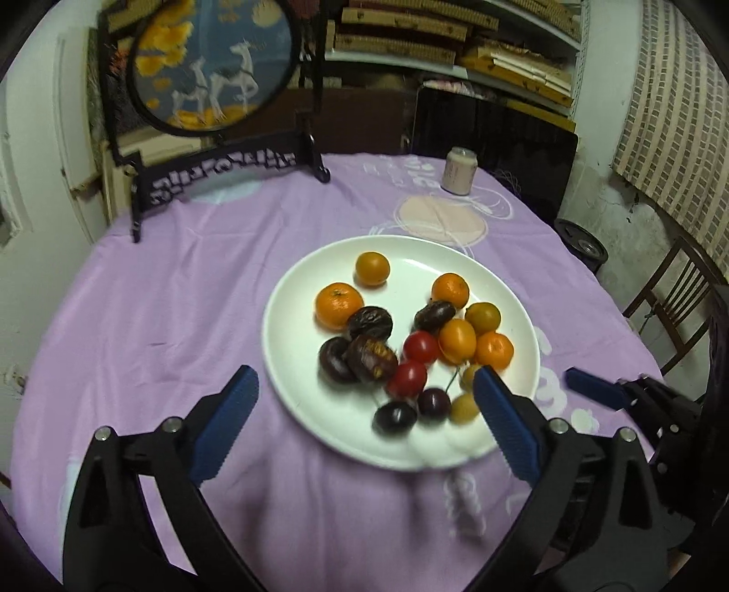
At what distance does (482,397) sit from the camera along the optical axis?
0.104 metres

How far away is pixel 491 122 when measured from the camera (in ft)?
3.328

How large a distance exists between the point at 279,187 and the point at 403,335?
38.1 cm

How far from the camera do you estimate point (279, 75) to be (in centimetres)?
37.9

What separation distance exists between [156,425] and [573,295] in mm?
525

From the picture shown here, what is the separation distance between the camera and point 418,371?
0.680 feet

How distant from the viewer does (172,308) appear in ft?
0.842

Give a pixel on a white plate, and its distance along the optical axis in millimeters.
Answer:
(292, 328), 244 millimeters

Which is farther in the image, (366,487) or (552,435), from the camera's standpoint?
(366,487)

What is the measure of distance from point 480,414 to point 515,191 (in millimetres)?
1386

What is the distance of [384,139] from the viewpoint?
110.6 centimetres

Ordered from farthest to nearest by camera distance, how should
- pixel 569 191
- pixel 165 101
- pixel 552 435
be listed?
pixel 569 191 > pixel 165 101 > pixel 552 435

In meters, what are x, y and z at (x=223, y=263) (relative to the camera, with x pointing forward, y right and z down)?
(0.321, -0.178, -0.032)

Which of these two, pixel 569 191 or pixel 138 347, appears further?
pixel 569 191

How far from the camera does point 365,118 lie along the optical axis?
1.035 metres

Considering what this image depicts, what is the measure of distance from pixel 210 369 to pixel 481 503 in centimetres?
25.6

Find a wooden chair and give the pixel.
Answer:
(669, 301)

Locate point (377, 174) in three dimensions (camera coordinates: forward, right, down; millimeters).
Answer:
(567, 29, -247)

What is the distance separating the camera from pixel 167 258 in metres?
0.318
